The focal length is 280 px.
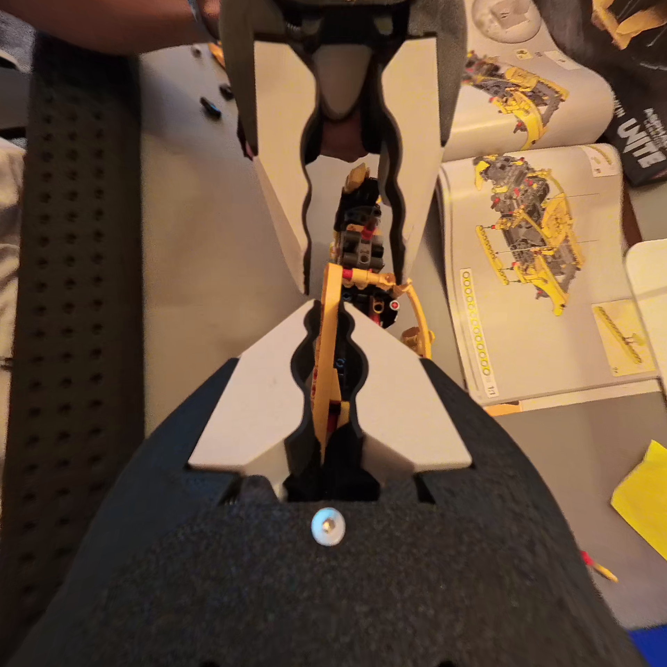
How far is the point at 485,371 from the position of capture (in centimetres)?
26.9

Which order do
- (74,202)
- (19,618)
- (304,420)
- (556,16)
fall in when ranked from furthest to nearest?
(556,16) > (74,202) > (19,618) > (304,420)

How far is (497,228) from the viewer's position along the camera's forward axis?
0.907 ft

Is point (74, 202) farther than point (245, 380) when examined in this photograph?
Yes

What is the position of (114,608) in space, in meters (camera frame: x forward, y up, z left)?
(0.041, -0.040, 0.032)

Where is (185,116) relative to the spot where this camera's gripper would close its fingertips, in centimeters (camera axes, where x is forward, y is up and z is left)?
(14.9, 21.8, 15.9)

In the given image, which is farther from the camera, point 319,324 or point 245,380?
point 319,324

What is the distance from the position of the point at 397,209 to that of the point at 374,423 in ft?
0.356

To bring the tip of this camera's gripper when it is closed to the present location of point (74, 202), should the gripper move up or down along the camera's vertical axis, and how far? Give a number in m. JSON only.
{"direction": "up", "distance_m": 0.105}

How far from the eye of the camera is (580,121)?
0.931ft

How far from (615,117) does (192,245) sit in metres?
0.467

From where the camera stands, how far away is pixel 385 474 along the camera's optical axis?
2.73 inches

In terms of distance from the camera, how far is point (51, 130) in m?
0.269

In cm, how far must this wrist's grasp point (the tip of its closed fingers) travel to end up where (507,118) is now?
29.0

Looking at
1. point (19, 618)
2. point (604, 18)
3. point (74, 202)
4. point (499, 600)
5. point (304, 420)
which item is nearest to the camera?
point (499, 600)

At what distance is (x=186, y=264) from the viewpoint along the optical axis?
27.5 centimetres

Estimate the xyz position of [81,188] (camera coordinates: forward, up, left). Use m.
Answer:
(0.261, 0.135, 0.235)

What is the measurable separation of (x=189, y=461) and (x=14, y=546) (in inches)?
11.19

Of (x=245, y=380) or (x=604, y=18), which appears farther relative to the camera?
(x=604, y=18)

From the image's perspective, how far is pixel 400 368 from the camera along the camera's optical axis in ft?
0.297

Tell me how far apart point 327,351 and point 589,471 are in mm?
291

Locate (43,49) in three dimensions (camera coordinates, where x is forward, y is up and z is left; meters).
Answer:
(0.283, 0.288, 0.293)

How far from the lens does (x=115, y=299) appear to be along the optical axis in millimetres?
248

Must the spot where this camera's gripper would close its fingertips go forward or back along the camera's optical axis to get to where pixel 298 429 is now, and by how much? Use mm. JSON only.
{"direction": "back", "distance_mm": 81}

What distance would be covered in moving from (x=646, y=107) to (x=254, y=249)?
0.412m

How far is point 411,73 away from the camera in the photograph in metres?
0.119

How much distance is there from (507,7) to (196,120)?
0.398 meters
